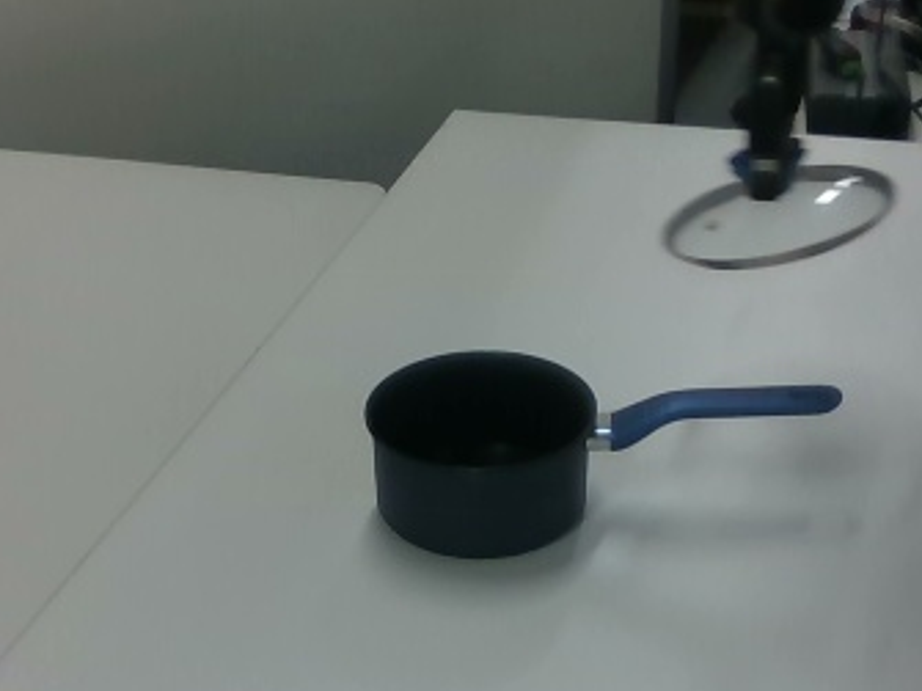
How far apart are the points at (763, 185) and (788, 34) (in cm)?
11.0
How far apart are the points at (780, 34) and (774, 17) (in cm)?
1.2
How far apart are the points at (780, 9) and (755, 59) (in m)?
0.050
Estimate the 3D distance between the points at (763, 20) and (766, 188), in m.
0.121
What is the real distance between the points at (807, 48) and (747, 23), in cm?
6.2
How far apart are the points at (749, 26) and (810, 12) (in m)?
0.041
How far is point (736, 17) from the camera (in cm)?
116.6
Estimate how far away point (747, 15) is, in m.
1.154
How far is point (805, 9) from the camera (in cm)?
113.6
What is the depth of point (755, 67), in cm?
118.4
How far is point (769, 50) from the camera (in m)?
1.156
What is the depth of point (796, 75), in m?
1.176
